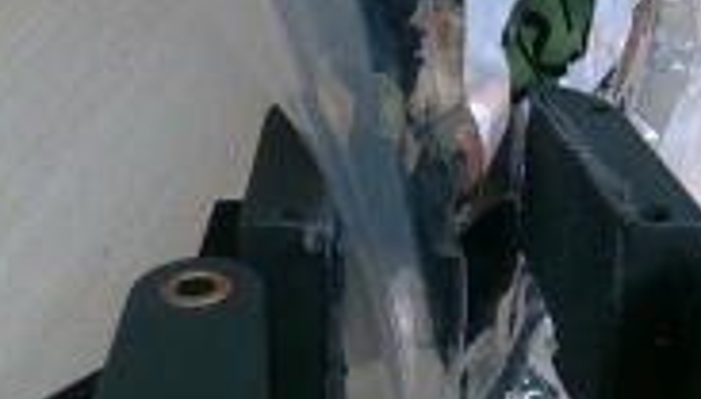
Who's closer to the camera, the point at x=595, y=51 or the point at x=461, y=105? The nearer one is the point at x=461, y=105.
I'd like to know the distance between the point at x=411, y=343 and the point at x=147, y=362. That's roughly 1.5 inches.
I'd like to know the distance between the point at x=656, y=301 and the point at x=595, y=51. About 2.5 inches, straight-line.
Order the point at x=411, y=343 and the point at x=147, y=362 by distance to the camera: which is closest? The point at x=147, y=362, it seems.
